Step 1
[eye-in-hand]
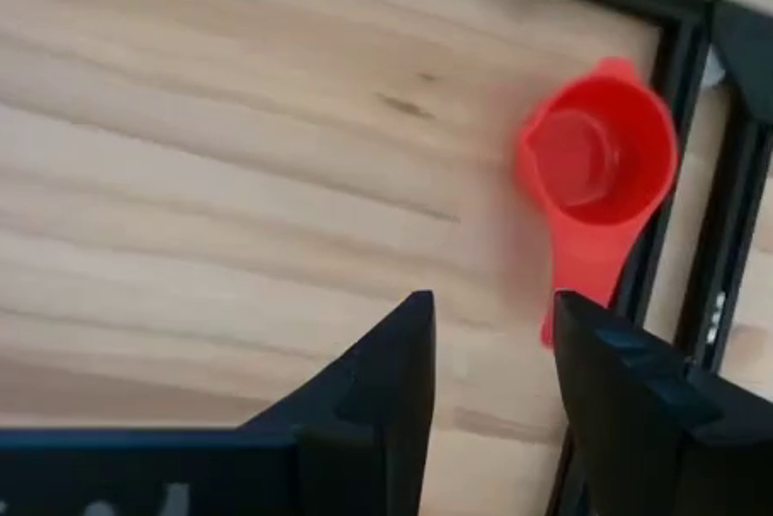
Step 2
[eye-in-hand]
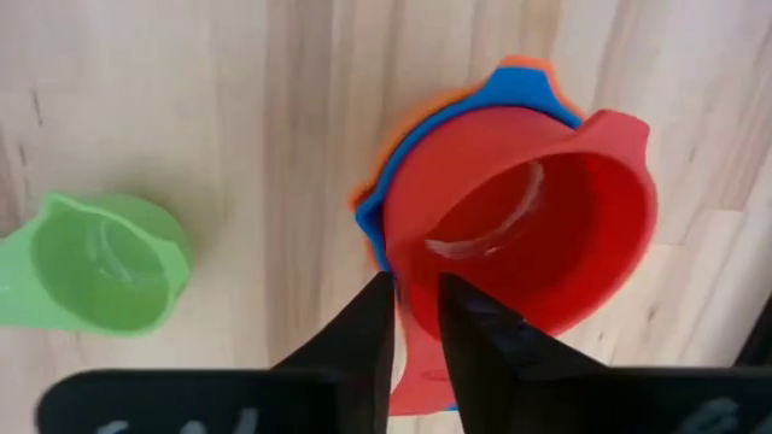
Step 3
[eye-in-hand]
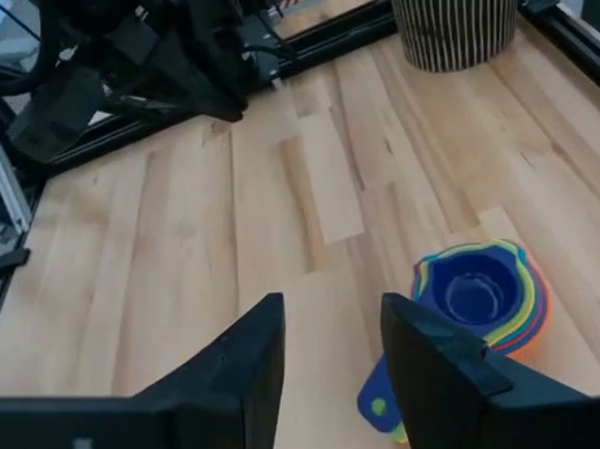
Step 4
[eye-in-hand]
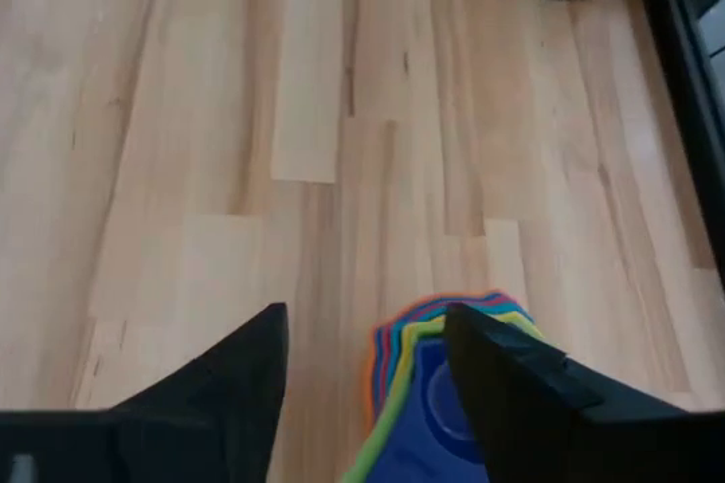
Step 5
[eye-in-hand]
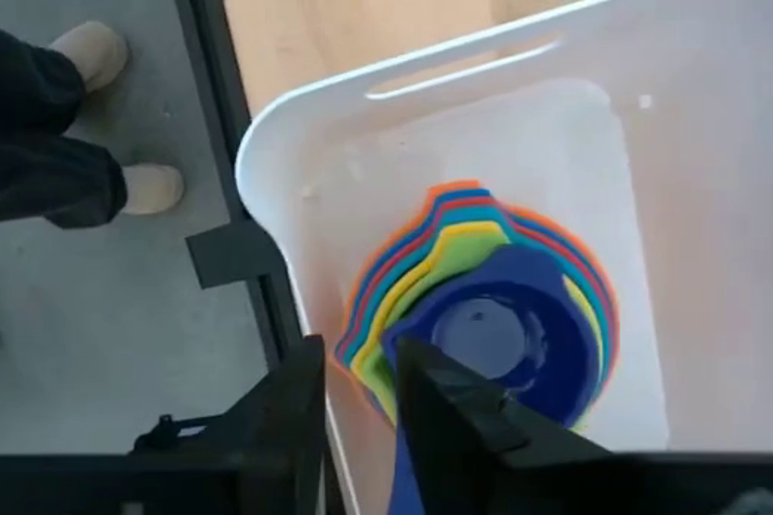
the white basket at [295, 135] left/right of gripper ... left
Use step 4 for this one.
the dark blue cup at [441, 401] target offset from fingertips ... 1.3 in right, then 2.6 in down, then 1.8 in forward
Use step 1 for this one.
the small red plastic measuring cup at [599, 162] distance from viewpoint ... 12.2 in
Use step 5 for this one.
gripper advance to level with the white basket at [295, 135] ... 2.4 in
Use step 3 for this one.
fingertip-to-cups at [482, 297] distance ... 7.5 in
